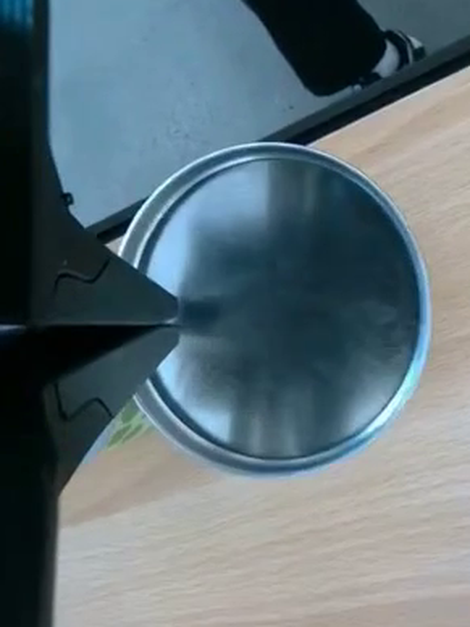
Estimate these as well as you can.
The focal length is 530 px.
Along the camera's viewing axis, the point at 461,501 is 178 millimetres out.
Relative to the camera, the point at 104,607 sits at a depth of 229 millimetres.
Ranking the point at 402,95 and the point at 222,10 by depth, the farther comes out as the point at 222,10.
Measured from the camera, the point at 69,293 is 63 millimetres away.
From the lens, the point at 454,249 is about 174 millimetres away.
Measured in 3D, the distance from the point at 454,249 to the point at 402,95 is 59 millimetres.
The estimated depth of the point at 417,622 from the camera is 186 millimetres.
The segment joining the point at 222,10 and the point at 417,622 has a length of 1048 millimetres.
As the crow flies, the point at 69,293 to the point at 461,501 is 162 millimetres.
